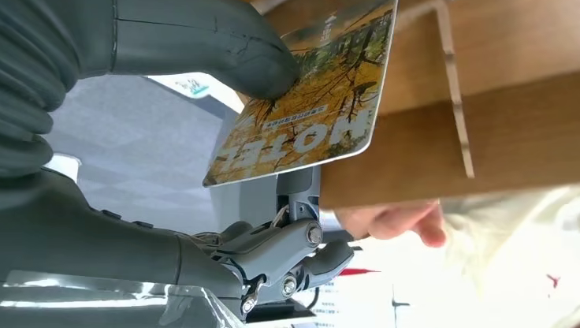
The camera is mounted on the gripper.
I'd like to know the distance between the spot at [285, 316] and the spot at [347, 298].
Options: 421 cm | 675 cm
421 cm
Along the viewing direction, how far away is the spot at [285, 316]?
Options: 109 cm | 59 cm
109 cm
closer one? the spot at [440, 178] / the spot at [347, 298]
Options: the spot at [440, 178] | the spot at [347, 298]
the spot at [440, 178]
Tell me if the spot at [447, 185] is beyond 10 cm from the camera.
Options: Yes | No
Yes
